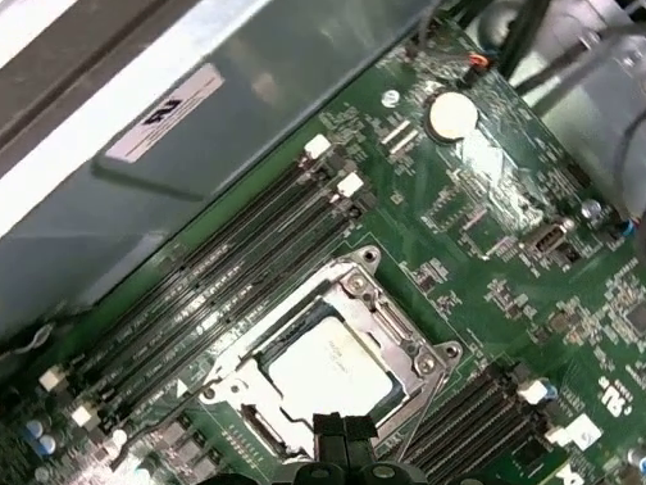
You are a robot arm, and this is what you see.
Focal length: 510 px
### Please report the distance between the lens and pixel (x=430, y=409). Answer in cm. Number only.
22.6

### whats closer to the camera pixel (x=45, y=186) or the green circuit board located at (x=519, y=257)
pixel (x=45, y=186)

### Between pixel (x=468, y=307) and the green circuit board located at (x=519, y=257), what's the distance (cm)? Number only.
3.2

### Camera-to-pixel (x=513, y=139) range (cm)? Number only.
22.4

### the depth at pixel (x=468, y=307) (cm)? Number only.
22.6

### How far is pixel (x=273, y=190) from me, looking through this camera (cm)? Number only.
21.9

### What depth would a depth sensor at the camera report for pixel (x=287, y=211) (cm)? Number only.
22.0

### Report the depth value at pixel (x=337, y=284). Answer in cm. Number only.
21.8

